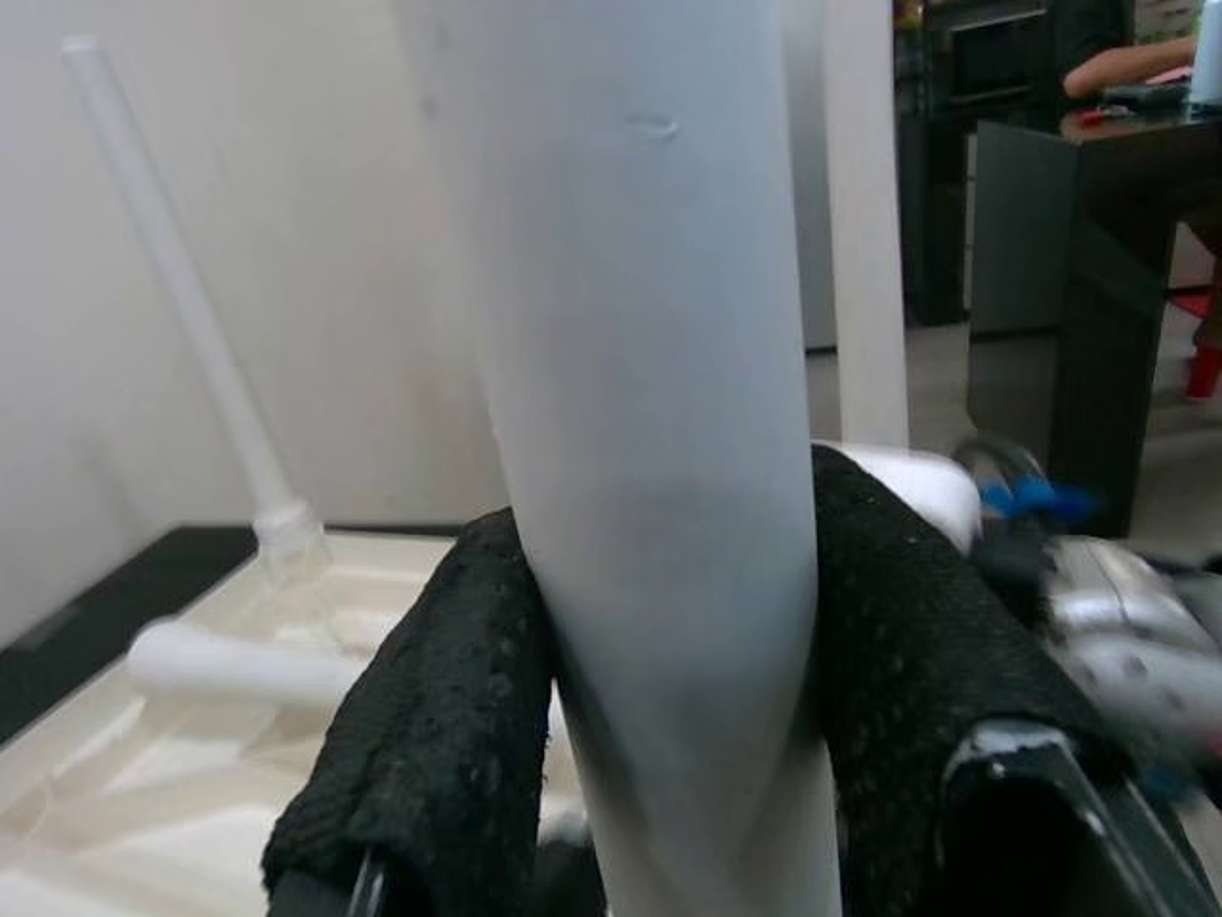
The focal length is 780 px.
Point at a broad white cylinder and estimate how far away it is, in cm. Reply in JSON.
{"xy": [613, 142], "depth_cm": 5.8}
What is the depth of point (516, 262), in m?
0.063
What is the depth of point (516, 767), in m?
0.062
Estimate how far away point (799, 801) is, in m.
0.082
